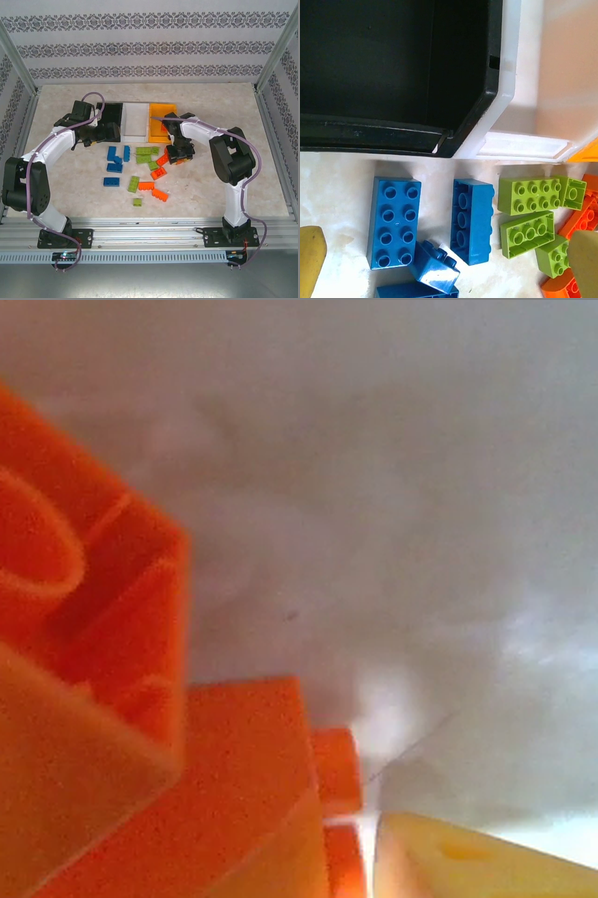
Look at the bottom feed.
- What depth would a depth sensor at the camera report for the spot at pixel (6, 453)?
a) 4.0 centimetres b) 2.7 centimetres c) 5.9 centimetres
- c
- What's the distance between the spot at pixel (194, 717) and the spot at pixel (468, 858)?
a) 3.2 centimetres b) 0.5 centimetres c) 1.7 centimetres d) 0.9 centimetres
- a
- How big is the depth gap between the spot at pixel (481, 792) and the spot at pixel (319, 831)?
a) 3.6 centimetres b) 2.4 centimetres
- b
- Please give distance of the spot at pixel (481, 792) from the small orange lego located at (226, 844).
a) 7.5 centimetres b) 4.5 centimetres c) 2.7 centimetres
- b
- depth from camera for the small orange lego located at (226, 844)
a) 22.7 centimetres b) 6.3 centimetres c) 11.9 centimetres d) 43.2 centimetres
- b
